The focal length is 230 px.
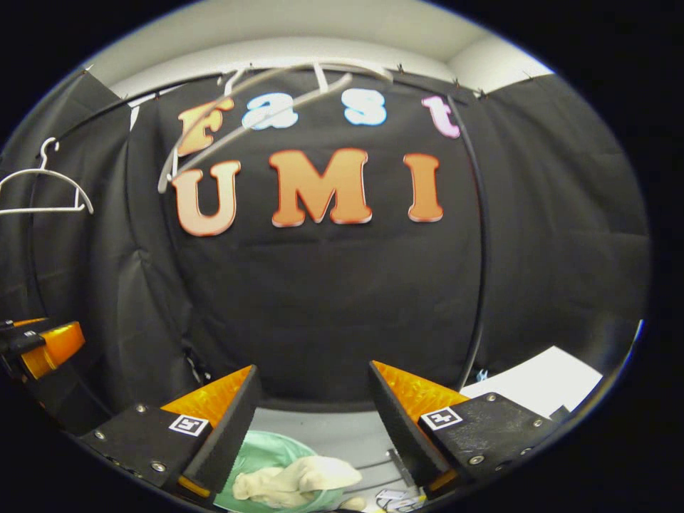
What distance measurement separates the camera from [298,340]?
2.995 feet

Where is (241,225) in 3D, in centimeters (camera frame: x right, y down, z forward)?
(-40.3, -14.7, 85.1)

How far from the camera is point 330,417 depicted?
39.70 inches

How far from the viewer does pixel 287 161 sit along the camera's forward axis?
33.32 inches

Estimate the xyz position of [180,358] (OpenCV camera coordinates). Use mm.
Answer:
(-757, 567, 781)

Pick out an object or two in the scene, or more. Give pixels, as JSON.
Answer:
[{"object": "hamper", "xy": [254, 459]}, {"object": "cream clothes", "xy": [289, 480]}]

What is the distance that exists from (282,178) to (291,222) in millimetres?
215

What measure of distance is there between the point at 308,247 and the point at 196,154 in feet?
2.344

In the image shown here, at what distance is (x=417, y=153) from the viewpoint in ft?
2.881

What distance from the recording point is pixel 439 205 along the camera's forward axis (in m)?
0.912

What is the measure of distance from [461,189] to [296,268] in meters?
0.847

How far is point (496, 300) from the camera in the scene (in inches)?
38.49

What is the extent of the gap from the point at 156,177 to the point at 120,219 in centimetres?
29.6

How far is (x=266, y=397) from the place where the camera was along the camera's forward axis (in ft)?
3.112

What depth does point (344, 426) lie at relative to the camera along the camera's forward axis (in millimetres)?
944
